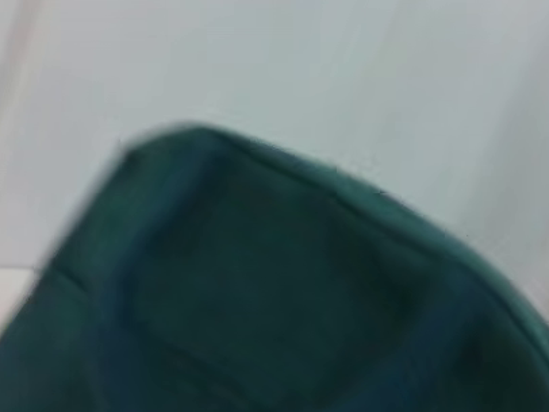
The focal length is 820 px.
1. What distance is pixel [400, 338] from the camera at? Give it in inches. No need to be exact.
11in
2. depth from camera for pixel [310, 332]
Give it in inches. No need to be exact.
11in
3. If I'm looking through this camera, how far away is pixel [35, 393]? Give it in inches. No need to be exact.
12in
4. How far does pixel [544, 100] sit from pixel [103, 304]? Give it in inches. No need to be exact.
35in
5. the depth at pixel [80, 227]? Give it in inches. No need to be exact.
13in
